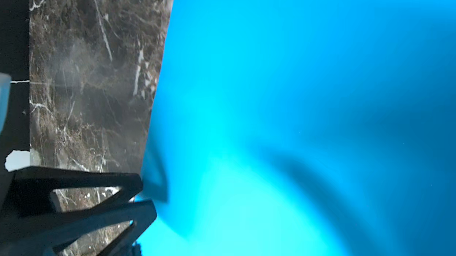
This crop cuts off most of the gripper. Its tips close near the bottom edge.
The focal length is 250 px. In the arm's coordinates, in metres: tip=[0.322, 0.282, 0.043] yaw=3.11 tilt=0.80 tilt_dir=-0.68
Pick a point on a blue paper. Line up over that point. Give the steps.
Blue paper: pixel (375, 168)
Going straight down, the gripper lands at: (295, 226)
Error right in the picture ~ 0.035 m
Error up in the picture ~ 0.031 m
Picture right, in the arm's axes = (cos(yaw), sin(yaw)) = (cos(3.11), sin(3.11)) = (-1.000, 0.032)
Picture up, in the arm's axes = (-sin(yaw), cos(yaw)) = (-0.032, -1.000)
Move = error right * picture right + error up * picture up = 0.035 * (-1.000, 0.032) + 0.031 * (-0.032, -1.000) = (-0.036, -0.030) m
Goal = tip + move = (0.322, 0.282) + (-0.036, -0.030) = (0.286, 0.252) m
Distance to move = sqrt((-0.036)**2 + (-0.030)**2) = 0.047 m
Lined up before the move (within 0.02 m)? 0.047 >= 0.02, so no
